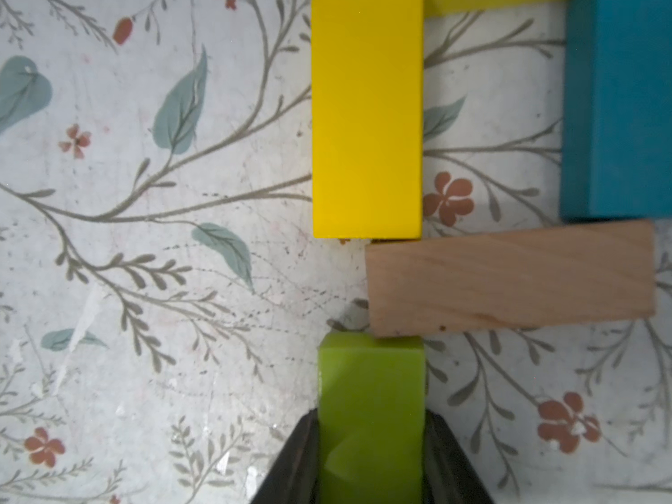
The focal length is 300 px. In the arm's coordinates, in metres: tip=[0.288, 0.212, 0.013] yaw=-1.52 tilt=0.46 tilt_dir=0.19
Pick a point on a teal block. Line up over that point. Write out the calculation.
Teal block: at (638, 39)
Spot straight below the gripper: (376, 431)
Offset right in the picture ≈ 0.066 m
Offset up in the picture ≈ 0.103 m
Picture right, in the arm's axes = (cos(yaw), sin(yaw)) = (cos(-1.52), sin(-1.52)) = (0.051, -0.999)
Picture up, in the arm's axes = (-sin(yaw), cos(yaw)) = (0.999, 0.051)
Move = offset right × picture right + offset up × picture up = 0.066 × (0.051, -0.999) + 0.103 × (0.999, 0.051) = (0.106, -0.061) m
Target = tip + move = (0.288, 0.212) + (0.106, -0.061) = (0.394, 0.151) m
Length of the move = √(0.106² + (-0.061)²) = 0.122 m
Lined up to begin with (within 0.02 m)? 0.122 ≥ 0.02, so no
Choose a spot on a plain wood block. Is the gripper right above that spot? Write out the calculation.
Plain wood block: at (569, 273)
Spot straight below the gripper: (376, 431)
Offset right in the picture ≈ 0.051 m
Offset up in the picture ≈ 0.047 m
Picture right, in the arm's axes = (cos(yaw), sin(yaw)) = (cos(-1.52), sin(-1.52)) = (0.051, -0.999)
Picture up, in the arm's axes = (-sin(yaw), cos(yaw)) = (0.999, 0.051)
Move = offset right × picture right + offset up × picture up = 0.051 × (0.051, -0.999) + 0.047 × (0.999, 0.051) = (0.050, -0.049) m
Target = tip + move = (0.288, 0.212) + (0.050, -0.049) = (0.338, 0.163) m
Length of the move = √(0.050² + (-0.049)²) = 0.070 m
Lined up (within 0.02 m)? 0.070 ≥ 0.02, so no
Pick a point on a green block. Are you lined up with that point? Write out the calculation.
Green block: at (371, 371)
Spot straight below the gripper: (376, 431)
Offset right in the picture ≈ -0.001 m
Offset up in the picture ≈ 0.023 m
Picture right, in the arm's axes = (cos(yaw), sin(yaw)) = (cos(-1.52), sin(-1.52)) = (0.051, -0.999)
Picture up, in the arm's axes = (-sin(yaw), cos(yaw)) = (0.999, 0.051)
Move = offset right × picture right + offset up × picture up = -0.001 × (0.051, -0.999) + 0.023 × (0.999, 0.051) = (0.023, 0.002) m
Target = tip + move = (0.288, 0.212) + (0.023, 0.002) = (0.311, 0.214) m
Length of the move = √(0.023² + 0.002²) = 0.023 m
Lined up (within 0.02 m)? 0.023 ≥ 0.02, so no
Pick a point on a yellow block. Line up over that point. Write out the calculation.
Yellow block: at (368, 28)
Spot straight below the gripper: (376, 431)
Offset right in the picture ≈ -0.003 m
Offset up in the picture ≈ 0.107 m
Picture right, in the arm's axes = (cos(yaw), sin(yaw)) = (cos(-1.52), sin(-1.52)) = (0.051, -0.999)
Picture up, in the arm's axes = (-sin(yaw), cos(yaw)) = (0.999, 0.051)
Move = offset right × picture right + offset up × picture up = -0.003 × (0.051, -0.999) + 0.107 × (0.999, 0.051) = (0.107, 0.008) m
Target = tip + move = (0.288, 0.212) + (0.107, 0.008) = (0.395, 0.220) m
Length of the move = √(0.107² + 0.008²) = 0.107 m
Lined up to begin with (within 0.02 m)? 0.107 ≥ 0.02, so no
